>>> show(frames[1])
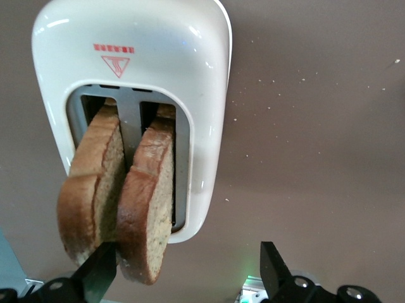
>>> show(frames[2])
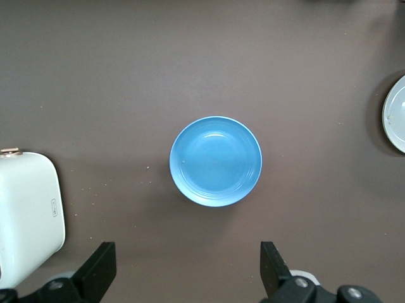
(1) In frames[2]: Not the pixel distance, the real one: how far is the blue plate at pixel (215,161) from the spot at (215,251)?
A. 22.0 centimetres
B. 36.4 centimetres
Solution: A.
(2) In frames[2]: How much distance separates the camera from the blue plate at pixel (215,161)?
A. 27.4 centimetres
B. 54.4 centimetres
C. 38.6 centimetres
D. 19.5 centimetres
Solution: B.
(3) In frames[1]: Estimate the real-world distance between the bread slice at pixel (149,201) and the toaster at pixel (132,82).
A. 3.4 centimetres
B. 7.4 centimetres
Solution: B.
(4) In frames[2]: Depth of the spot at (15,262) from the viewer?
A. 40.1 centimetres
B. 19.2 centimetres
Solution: A.
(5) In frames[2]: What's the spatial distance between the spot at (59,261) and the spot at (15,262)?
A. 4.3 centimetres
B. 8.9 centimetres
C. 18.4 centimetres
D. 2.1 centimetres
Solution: C.
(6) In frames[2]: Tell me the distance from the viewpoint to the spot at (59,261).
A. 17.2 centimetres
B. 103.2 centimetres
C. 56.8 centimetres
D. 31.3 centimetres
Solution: C.
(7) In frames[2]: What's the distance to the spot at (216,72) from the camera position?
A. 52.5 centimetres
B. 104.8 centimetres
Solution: A.
